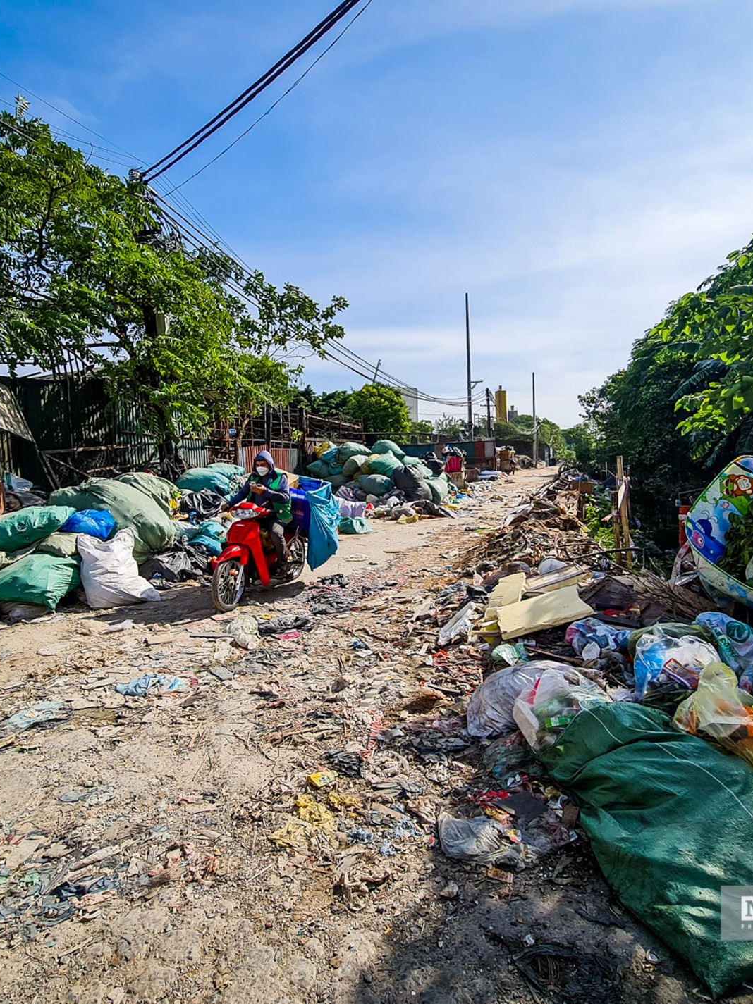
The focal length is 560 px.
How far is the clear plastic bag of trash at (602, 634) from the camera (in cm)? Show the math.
Opposite edges: (565, 635), (629, 635)
Physical span ≈ 38.1 cm
Apparent span = 629 − 565 = 64 px
Distance = focal length × physical span / apparent span = 560 × 38.1 / 64 = 333.4 cm
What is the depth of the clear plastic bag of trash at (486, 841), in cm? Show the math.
Opposite edges: (438, 832), (521, 846)
Physical span ≈ 31.1 cm
Apparent span = √((521 − 438)² + (846 − 832)²) = 84 px
Distance = focal length × physical span / apparent span = 560 × 31.1 / 84 = 207.3 cm
